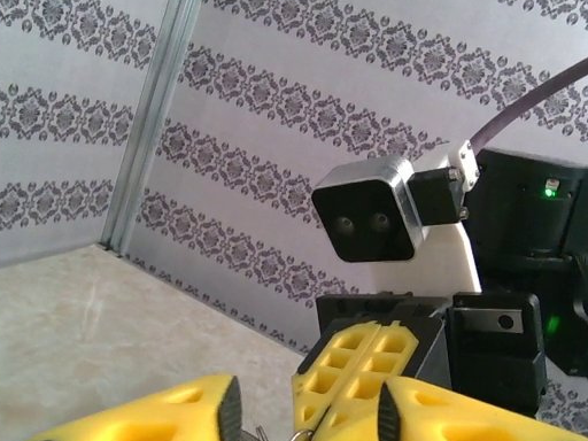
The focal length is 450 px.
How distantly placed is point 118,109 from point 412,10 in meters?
0.49

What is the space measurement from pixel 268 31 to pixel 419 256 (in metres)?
0.62

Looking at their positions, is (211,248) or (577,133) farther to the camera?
(211,248)

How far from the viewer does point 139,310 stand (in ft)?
2.08

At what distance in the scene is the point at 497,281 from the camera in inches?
9.94

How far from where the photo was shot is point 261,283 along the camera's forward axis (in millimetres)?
786

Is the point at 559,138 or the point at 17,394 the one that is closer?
the point at 17,394

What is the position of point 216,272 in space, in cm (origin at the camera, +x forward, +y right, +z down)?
(81.2, -13.8, 9.4)

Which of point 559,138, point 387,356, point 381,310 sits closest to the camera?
point 387,356

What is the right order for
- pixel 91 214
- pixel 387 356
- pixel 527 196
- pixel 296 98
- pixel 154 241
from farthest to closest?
pixel 154 241
pixel 91 214
pixel 296 98
pixel 527 196
pixel 387 356

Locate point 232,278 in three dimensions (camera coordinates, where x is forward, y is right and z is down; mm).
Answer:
(803, -108, 103)

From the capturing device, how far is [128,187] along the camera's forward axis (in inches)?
32.47

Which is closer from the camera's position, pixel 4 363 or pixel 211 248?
pixel 4 363

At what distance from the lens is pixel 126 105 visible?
30.06 inches

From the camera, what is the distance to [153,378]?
1.674 feet

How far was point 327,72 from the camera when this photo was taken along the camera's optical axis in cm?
70.9

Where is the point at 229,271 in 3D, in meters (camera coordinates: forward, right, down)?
(0.804, -0.115, 0.091)

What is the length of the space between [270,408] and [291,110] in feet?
1.47

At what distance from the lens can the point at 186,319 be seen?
2.156 feet

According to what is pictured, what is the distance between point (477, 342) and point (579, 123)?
0.56 metres

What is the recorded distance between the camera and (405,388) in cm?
8.2

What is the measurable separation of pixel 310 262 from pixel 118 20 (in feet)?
1.54

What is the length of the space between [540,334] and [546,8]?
594 mm
